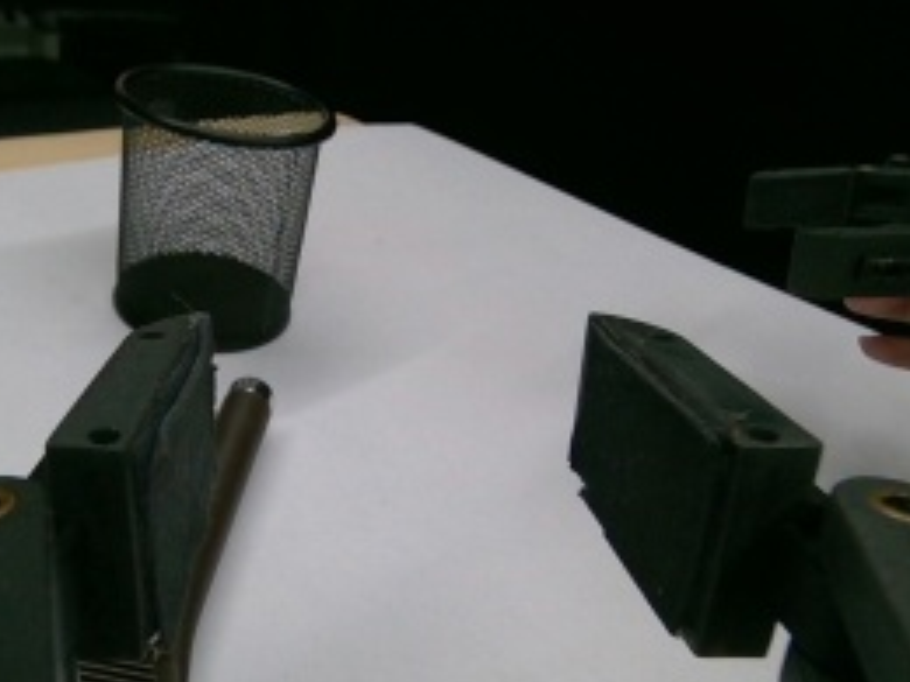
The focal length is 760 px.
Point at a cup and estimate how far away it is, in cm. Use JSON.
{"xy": [229, 176], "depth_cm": 28.7}
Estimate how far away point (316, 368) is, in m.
0.341
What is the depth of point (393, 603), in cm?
24.3
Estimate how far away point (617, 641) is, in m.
0.248
